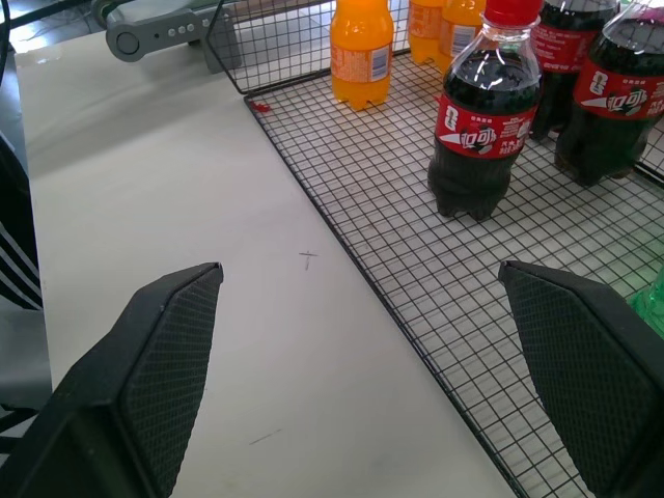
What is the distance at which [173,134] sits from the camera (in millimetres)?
420

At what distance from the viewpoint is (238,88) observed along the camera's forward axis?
1.513ft

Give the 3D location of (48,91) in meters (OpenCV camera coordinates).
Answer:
(-0.338, -0.189, 0.493)

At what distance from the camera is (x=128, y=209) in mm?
350

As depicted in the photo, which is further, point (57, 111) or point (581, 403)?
point (57, 111)

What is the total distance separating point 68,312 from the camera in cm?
28.3

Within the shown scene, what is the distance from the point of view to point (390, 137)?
400mm

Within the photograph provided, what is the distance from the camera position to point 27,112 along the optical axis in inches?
18.32

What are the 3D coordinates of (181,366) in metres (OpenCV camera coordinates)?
(-0.027, 0.022, 0.075)

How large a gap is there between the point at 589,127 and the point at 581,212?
64mm

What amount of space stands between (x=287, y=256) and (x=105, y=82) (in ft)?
1.233

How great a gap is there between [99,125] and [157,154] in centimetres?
10.0

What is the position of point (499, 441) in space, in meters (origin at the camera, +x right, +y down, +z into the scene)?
(0.091, 0.102, 0.214)

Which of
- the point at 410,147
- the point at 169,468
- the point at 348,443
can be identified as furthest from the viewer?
the point at 410,147

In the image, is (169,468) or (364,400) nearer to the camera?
(169,468)

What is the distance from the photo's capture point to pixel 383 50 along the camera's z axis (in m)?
0.387

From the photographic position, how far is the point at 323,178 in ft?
1.187

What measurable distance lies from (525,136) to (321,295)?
0.569 ft

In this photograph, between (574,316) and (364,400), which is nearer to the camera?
(574,316)

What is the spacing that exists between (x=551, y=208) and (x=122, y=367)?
0.340 meters

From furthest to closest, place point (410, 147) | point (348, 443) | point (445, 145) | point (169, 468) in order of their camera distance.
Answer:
1. point (410, 147)
2. point (445, 145)
3. point (348, 443)
4. point (169, 468)

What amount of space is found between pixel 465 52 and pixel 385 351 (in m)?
0.193

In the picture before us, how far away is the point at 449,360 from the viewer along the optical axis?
0.245m
